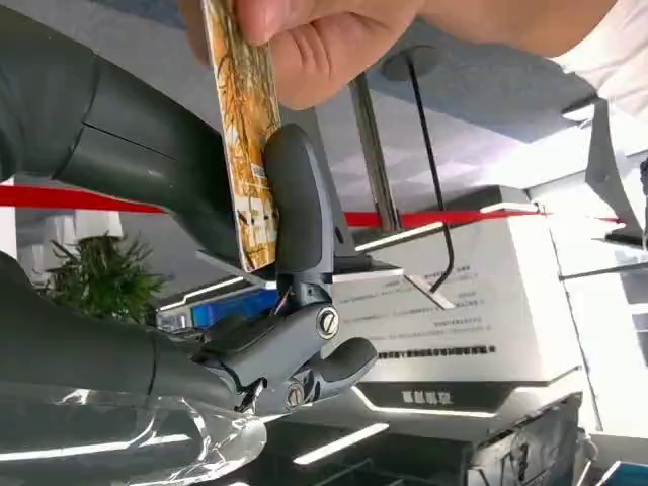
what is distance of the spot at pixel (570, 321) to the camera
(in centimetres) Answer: 559.3
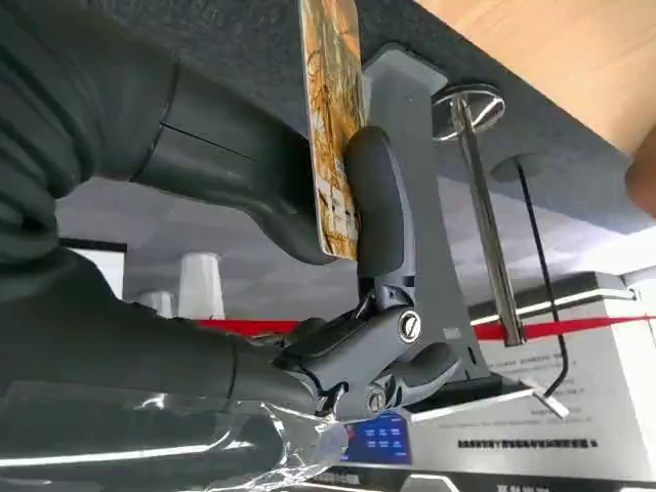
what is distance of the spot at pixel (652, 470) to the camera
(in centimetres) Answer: 413.4
